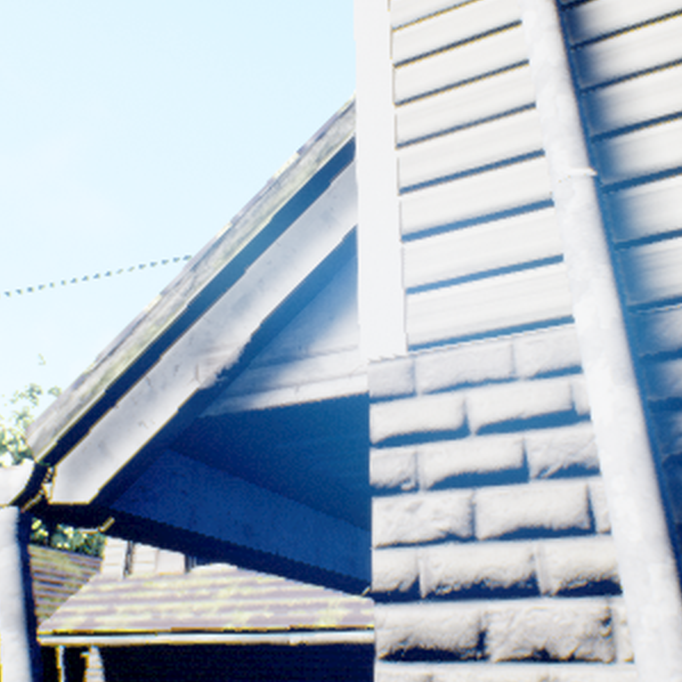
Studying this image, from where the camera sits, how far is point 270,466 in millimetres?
2966

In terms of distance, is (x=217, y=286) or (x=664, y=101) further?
(x=217, y=286)

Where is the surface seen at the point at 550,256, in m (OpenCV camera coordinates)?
(0.53, -0.22, 1.84)

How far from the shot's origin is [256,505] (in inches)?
127

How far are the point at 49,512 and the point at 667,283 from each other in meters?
2.04

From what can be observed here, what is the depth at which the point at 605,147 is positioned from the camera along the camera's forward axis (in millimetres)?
1885

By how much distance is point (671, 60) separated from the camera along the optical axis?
1891 mm

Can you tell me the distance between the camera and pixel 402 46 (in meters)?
2.34

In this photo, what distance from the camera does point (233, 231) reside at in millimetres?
2375

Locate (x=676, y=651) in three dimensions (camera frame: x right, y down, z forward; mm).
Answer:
(573, 522, 1339)

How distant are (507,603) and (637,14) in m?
1.58

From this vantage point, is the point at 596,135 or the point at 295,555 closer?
the point at 596,135

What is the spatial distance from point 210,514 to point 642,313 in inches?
73.4

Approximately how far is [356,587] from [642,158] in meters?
3.38

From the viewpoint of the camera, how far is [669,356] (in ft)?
5.37

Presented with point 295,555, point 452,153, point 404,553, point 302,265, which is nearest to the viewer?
point 404,553

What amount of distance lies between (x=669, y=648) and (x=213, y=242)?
66.2 inches

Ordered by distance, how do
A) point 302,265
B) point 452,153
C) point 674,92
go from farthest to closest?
point 302,265, point 452,153, point 674,92

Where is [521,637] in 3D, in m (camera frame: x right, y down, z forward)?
(0.36, 0.59, 1.57)

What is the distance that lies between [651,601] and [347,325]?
1.16 metres

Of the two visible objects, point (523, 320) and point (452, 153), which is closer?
point (523, 320)

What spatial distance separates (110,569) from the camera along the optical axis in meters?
14.5

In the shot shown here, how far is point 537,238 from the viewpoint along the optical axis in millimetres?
1878
